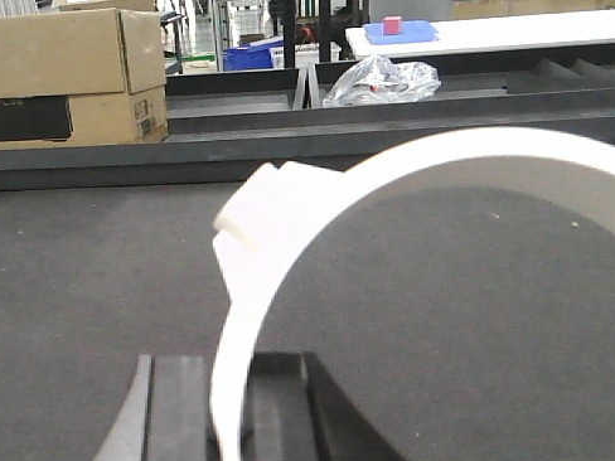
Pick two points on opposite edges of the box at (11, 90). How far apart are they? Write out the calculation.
Real size ≈ 21.1 cm
Edges: (8, 18), (15, 148)
Apparent size = √((15 − 8)² + (148 − 18)²) = 130 px
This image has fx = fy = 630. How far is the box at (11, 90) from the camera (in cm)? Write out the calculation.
Depth = focal length × real size ÷ apparent size = 630 × 21.1 ÷ 130 = 102.3 cm
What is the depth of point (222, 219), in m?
0.16
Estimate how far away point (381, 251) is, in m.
0.79
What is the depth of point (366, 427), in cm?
9.3
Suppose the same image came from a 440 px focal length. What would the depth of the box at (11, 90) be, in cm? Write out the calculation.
Depth = focal length × real size ÷ apparent size = 440 × 21.1 ÷ 130 = 71.4 cm
